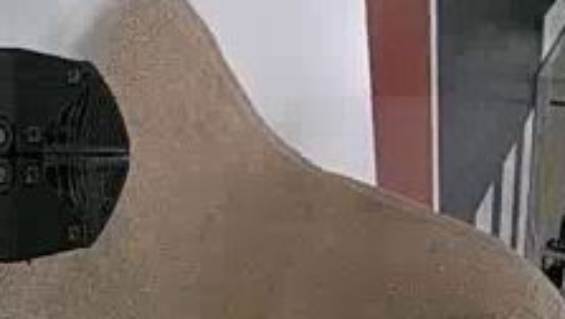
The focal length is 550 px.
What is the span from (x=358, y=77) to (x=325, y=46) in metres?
0.07

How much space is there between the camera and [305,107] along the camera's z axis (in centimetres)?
42.2

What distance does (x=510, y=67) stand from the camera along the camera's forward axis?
4931 mm

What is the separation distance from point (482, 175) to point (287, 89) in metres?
4.57

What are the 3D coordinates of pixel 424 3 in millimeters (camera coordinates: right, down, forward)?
(794, -870, 3007)

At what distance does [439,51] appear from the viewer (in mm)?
3326

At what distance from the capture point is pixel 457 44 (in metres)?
3.58

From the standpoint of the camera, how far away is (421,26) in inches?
118.59

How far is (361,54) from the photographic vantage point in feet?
1.58

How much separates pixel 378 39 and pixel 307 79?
7.506 ft

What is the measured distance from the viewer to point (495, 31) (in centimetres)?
436.1

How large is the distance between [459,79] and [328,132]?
11.562ft

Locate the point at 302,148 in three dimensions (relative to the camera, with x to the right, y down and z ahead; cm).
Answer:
(1.7, -0.9, 43.0)

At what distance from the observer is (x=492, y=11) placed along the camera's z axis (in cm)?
417.4

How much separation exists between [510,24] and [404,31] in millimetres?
2449

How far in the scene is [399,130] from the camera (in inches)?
116.39

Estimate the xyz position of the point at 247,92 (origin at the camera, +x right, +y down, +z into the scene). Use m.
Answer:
(-0.023, -0.044, 0.362)
